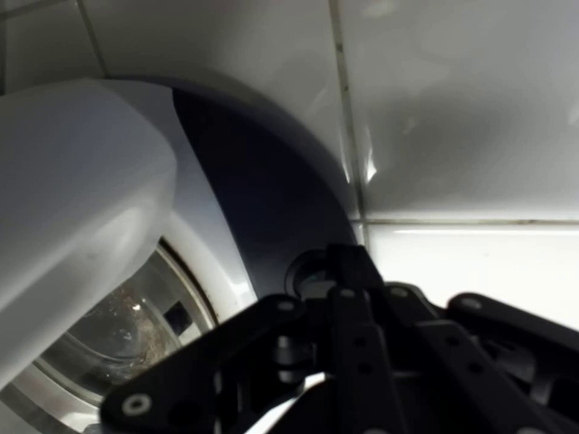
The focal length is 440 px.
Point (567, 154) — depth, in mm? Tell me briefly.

150 millimeters, roughly.

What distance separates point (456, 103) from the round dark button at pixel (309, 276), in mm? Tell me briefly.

80 millimeters or so.

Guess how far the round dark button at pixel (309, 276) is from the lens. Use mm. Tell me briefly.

Roughly 166 millimeters.

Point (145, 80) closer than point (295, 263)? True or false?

False

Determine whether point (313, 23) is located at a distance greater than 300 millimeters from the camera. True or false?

False

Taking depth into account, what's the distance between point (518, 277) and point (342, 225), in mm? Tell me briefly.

Approximately 72 millimeters.

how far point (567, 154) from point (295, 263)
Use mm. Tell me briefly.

Roughly 99 millimeters.

